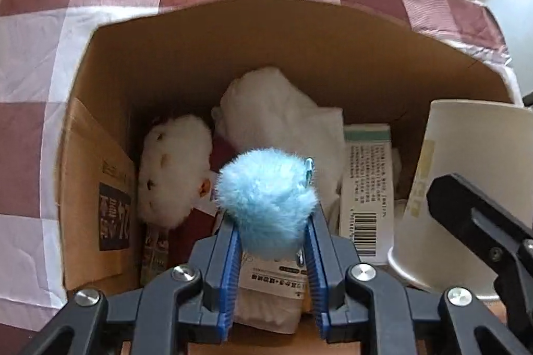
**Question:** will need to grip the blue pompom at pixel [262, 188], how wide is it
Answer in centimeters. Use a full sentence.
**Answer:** The breadth of the blue pompom at pixel [262, 188] is about 3.6 centimeters.

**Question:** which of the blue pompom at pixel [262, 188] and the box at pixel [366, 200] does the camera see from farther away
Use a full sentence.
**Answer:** In this photo, of the blue pompom at pixel [262, 188] and the box at pixel [366, 200], the more distant one is the box.

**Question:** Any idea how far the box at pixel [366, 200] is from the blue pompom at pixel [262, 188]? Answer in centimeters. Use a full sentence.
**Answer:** Going straight from the box at pixel [366, 200] to the blue pompom at pixel [262, 188] covers 8.4 centimeters.

